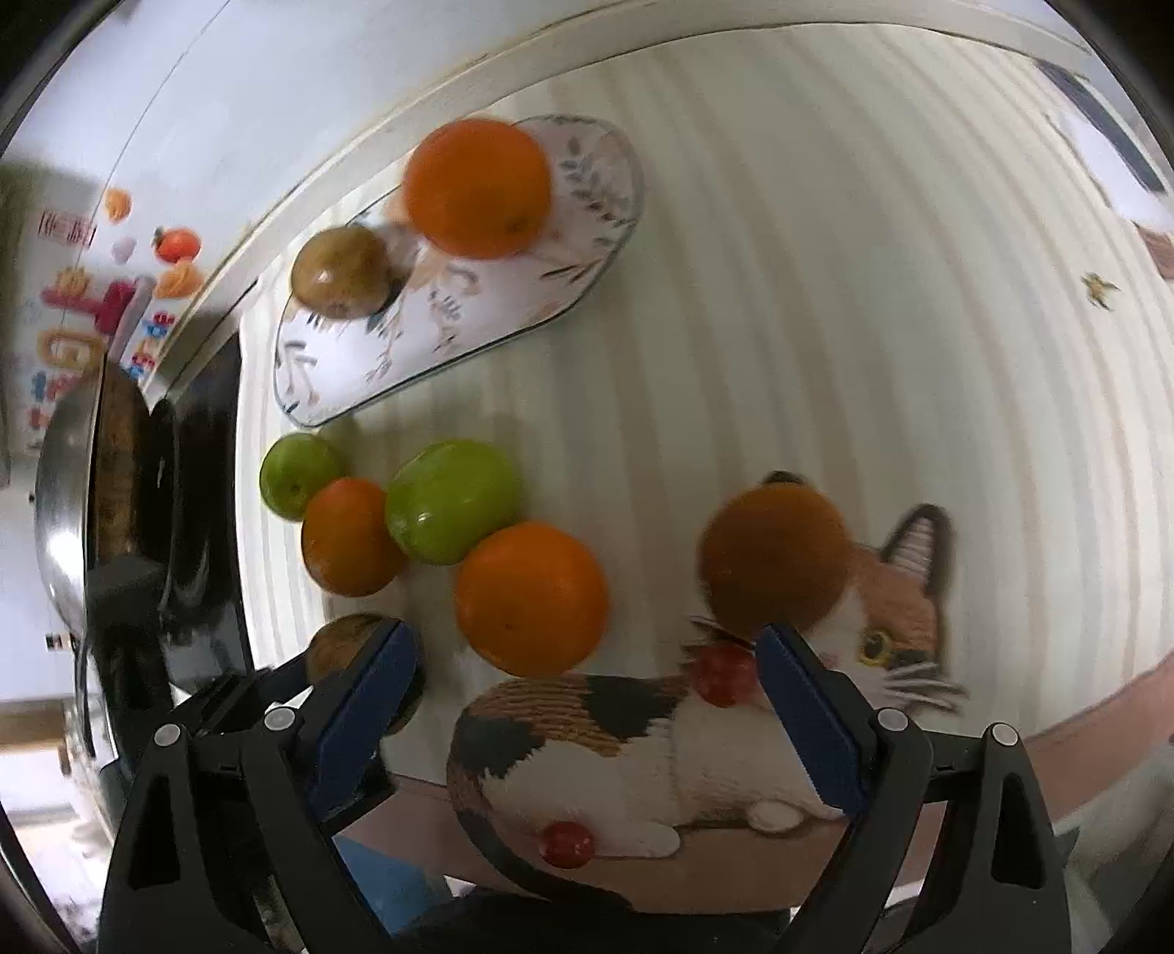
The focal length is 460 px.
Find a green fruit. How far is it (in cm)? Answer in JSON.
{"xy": [458, 492], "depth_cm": 17.9}
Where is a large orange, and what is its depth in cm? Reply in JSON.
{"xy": [478, 177], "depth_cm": 15.5}
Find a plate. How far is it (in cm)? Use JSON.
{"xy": [454, 310], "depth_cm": 23.0}
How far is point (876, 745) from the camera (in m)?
0.061
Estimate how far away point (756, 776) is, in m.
0.165
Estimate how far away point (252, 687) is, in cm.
16.2
